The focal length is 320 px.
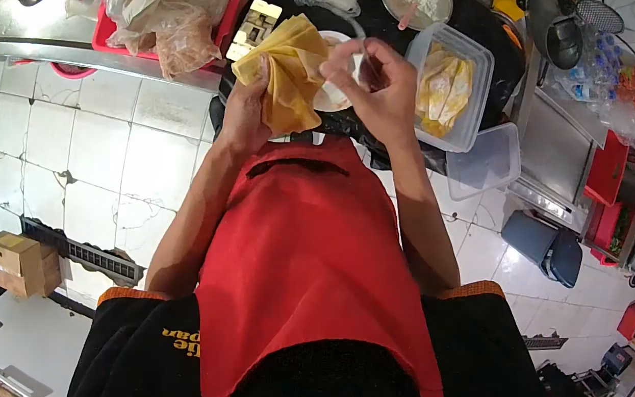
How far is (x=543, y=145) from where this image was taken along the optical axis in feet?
2.849

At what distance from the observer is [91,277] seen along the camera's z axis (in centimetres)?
152.8

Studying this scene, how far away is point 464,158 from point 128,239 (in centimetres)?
165.6

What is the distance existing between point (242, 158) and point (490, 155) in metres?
0.640

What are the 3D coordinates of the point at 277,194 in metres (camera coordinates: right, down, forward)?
(-0.049, -0.004, 0.387)

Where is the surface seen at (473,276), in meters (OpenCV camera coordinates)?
(1.089, 0.532, 1.947)

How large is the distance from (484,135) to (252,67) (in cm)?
61.1

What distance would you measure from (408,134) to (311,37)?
0.168 meters

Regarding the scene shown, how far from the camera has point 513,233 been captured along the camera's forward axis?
1.820 meters

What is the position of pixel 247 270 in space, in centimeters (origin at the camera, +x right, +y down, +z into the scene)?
(-6.5, 6.8, 28.6)

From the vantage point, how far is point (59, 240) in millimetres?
1455

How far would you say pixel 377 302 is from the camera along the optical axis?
0.848 feet

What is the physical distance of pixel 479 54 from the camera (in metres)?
0.577

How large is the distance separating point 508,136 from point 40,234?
8.000 feet

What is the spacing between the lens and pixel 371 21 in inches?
24.80

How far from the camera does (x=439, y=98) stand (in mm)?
571

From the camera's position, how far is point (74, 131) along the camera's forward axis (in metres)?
1.344

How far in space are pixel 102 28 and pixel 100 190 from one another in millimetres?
1269
